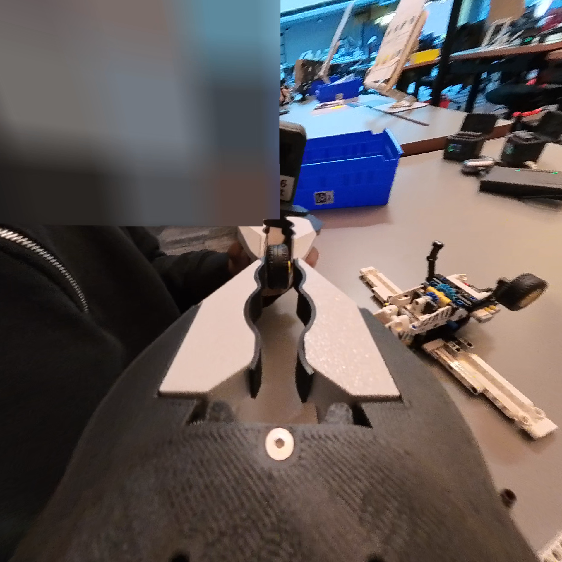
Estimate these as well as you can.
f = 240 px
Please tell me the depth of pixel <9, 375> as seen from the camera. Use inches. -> That's 6 inches.
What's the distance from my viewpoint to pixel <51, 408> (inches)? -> I'd say 6 inches.
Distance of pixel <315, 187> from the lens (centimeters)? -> Approximately 50 centimeters.
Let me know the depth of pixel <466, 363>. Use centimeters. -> It's 23 centimeters away.
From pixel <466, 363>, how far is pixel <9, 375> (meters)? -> Around 0.36 meters.
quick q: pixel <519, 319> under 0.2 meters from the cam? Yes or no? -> No.
